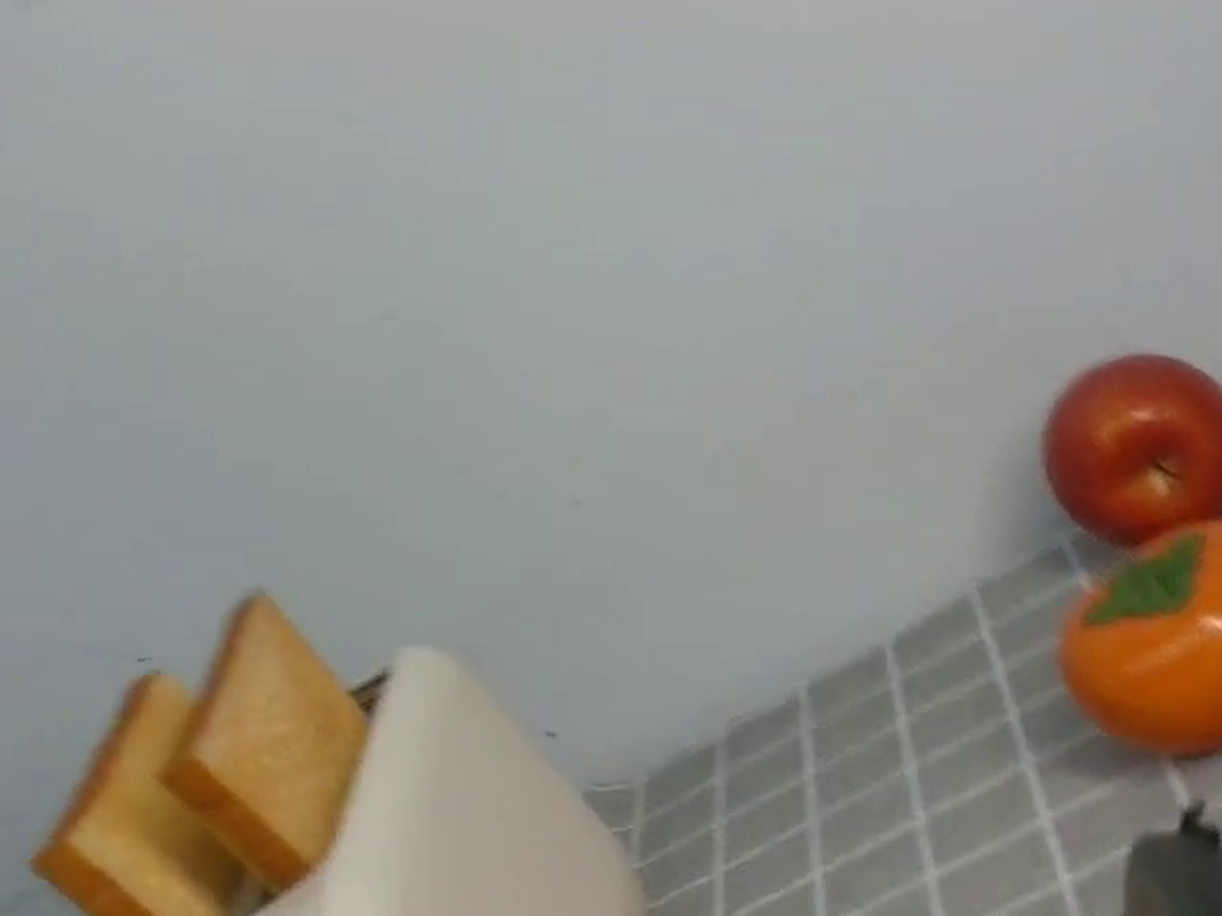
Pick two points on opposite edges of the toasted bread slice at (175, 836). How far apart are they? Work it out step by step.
Physical size ≈ 6.2 cm
Opposite edges: (80, 782), (241, 873)
Apparent size = √((241 − 80)² + (873 − 782)²) = 185 px
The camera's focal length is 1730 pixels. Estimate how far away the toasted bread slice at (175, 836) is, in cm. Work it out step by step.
Distance from the camera = focal length × physical size / apparent size = 1730 × 6.2 / 185 = 58.0 cm
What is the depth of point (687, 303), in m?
0.78
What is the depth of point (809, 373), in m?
0.79
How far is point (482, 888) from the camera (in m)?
0.58
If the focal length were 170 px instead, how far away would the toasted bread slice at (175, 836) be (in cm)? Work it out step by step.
Distance from the camera = focal length × physical size / apparent size = 170 × 6.2 / 185 = 5.7 cm
